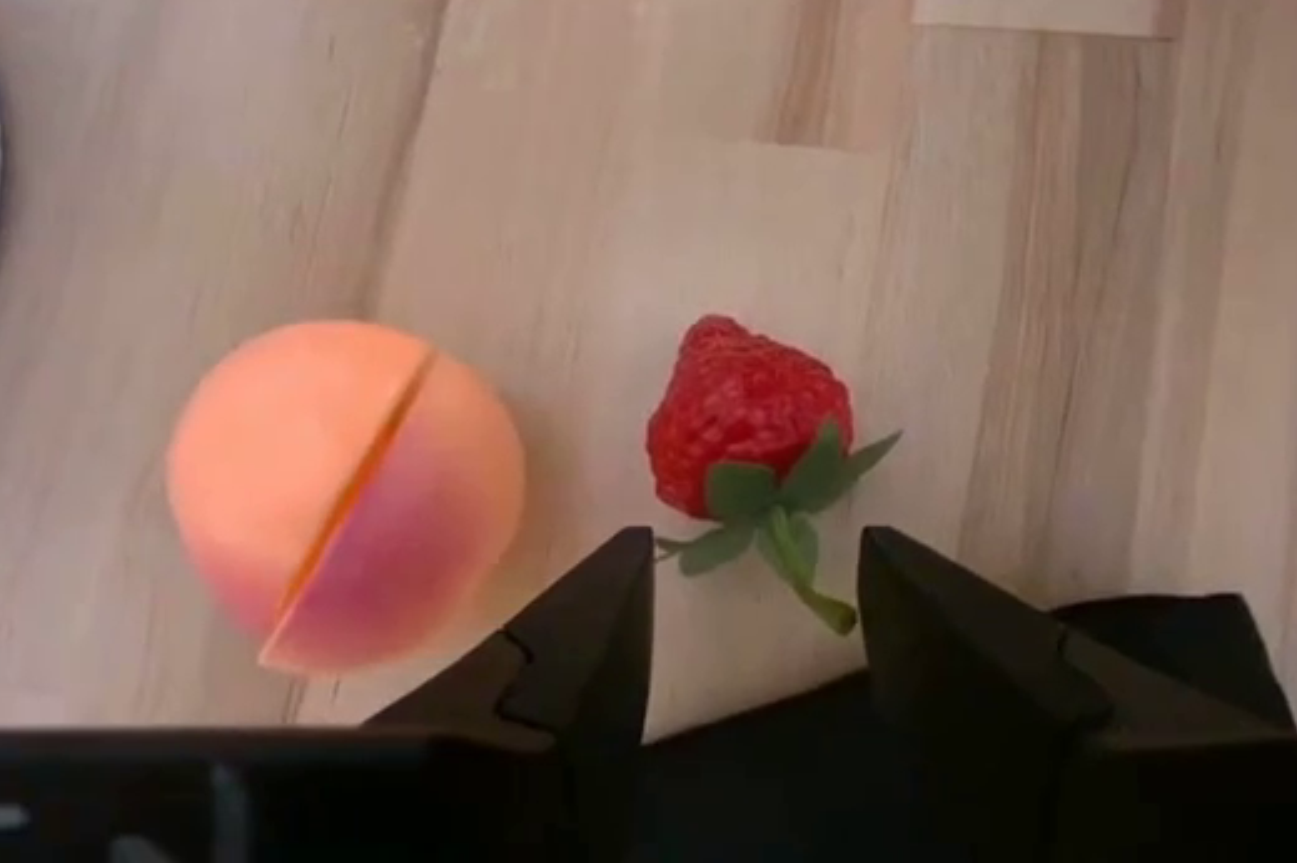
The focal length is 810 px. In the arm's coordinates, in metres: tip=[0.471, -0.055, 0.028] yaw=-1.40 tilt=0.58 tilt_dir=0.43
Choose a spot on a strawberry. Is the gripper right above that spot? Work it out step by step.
Strawberry: pixel (752, 425)
Spot straight below the gripper: (775, 558)
Gap right in the image ≈ -0.002 m
Gap up in the image ≈ 0.019 m
Image right, in the arm's axes = (cos(yaw), sin(yaw)) = (cos(-1.40), sin(-1.40)) = (0.170, -0.985)
Image up, in the arm's axes = (-sin(yaw), cos(yaw)) = (0.985, 0.170)
Move = gap right × image right + gap up × image up = -0.002 × (0.170, -0.985) + 0.019 × (0.985, 0.170) = (0.018, 0.005) m
New position = tip + move = (0.471, -0.055) + (0.018, 0.005) = (0.489, -0.050) m
Distance to move = √(0.018² + 0.005²) = 0.019 m
Lined up (within 0.02 m)? 0.019 < 0.02, so yes
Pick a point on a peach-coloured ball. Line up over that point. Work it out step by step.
Peach-coloured ball: pixel (345, 475)
Spot straight below the gripper: (775, 558)
Gap right in the image ≈ -0.053 m
Gap up in the image ≈ 0.010 m
Image right, in the arm's axes = (cos(yaw), sin(yaw)) = (cos(-1.40), sin(-1.40)) = (0.170, -0.985)
Image up, in the arm's axes = (-sin(yaw), cos(yaw)) = (0.985, 0.170)
Move = gap right × image right + gap up × image up = -0.053 × (0.170, -0.985) + 0.010 × (0.985, 0.170) = (0.001, 0.054) m
New position = tip + move = (0.471, -0.055) + (0.001, 0.054) = (0.472, -0.001) m
Distance to move = √(0.001² + 0.054²) = 0.054 m
Lined up already (within 0.02 m)? 0.054 ≥ 0.02, so no
